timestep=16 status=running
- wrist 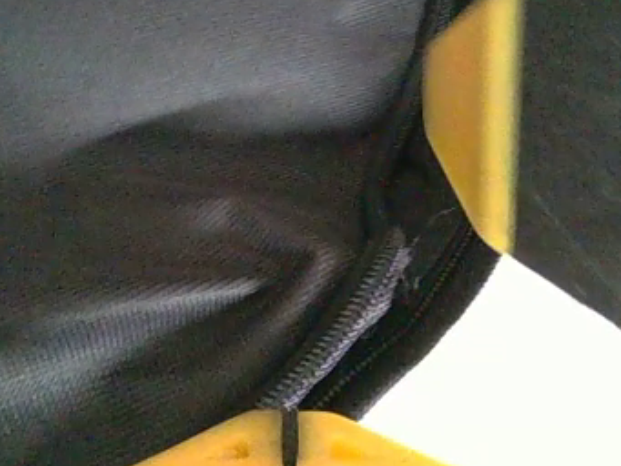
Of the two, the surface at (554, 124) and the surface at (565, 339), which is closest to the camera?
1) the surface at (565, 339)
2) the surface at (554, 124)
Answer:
2
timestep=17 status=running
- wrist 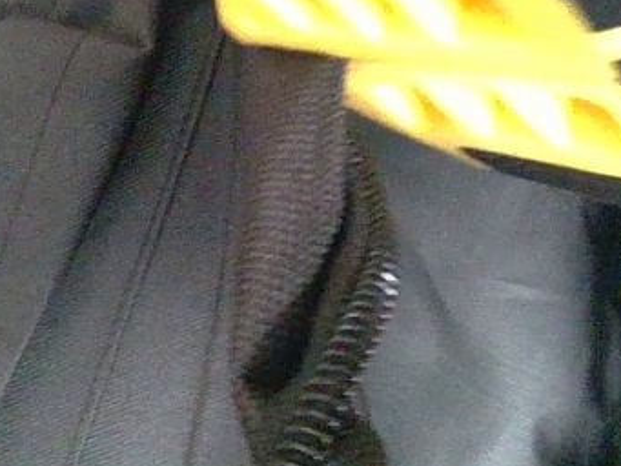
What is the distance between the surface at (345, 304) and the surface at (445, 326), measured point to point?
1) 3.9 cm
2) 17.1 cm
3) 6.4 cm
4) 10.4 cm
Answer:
4
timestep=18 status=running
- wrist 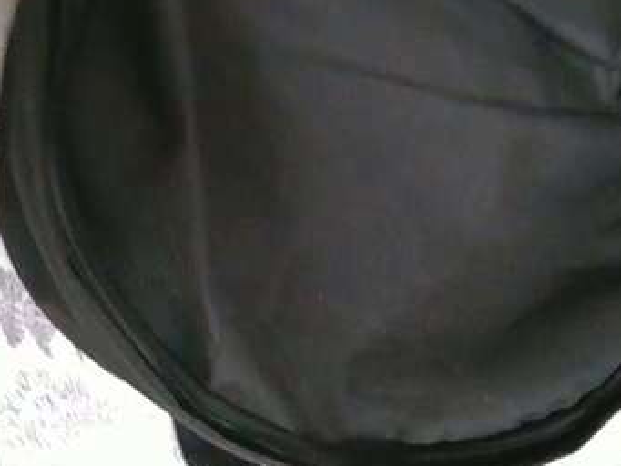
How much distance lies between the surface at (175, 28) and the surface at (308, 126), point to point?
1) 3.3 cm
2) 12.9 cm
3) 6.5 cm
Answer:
3
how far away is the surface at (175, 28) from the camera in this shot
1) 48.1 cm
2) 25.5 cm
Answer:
2
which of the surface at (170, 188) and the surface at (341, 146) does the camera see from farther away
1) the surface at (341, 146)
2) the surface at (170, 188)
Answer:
1
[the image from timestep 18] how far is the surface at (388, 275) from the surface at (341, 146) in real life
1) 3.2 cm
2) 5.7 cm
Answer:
2
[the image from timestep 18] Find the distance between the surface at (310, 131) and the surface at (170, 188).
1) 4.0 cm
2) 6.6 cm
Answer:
2
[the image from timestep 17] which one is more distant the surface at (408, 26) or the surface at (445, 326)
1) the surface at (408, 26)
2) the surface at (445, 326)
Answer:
2
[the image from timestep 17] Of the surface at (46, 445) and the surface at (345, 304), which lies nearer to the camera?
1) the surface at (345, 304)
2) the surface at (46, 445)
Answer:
1
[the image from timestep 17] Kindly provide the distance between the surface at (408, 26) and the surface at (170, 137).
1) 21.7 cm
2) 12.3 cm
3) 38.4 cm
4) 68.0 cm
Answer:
2
